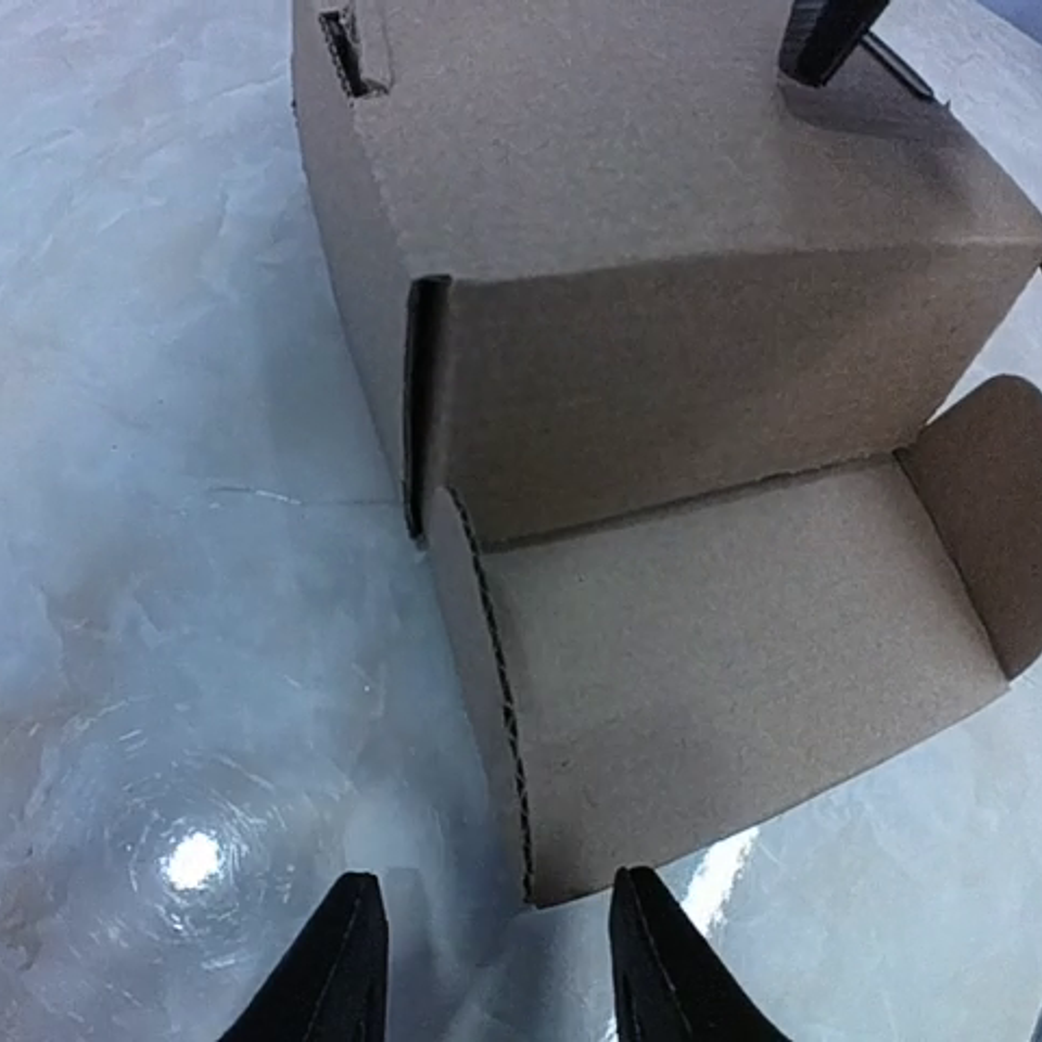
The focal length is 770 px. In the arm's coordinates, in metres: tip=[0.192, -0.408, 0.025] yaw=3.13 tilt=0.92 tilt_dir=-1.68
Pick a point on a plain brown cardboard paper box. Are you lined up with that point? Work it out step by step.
Plain brown cardboard paper box: pixel (645, 272)
Going straight down, the gripper lands at: (481, 898)
Offset right in the image ≈ 0.012 m
Offset up in the image ≈ 0.064 m
Image right, in the arm's axes = (cos(yaw), sin(yaw)) = (cos(3.13), sin(3.13)) = (-1.000, 0.012)
Image up, in the arm's axes = (-sin(yaw), cos(yaw)) = (-0.012, -1.000)
Move = offset right × image right + offset up × image up = 0.012 × (-1.000, 0.012) + 0.064 × (-0.012, -1.000) = (-0.013, -0.064) m
Goal = tip + move = (0.192, -0.408) + (-0.013, -0.064) = (0.179, -0.472) m
Distance to move = √((-0.013)² + (-0.064)²) = 0.065 m
Lined up (within 0.02 m)? 0.065 ≥ 0.02, so no
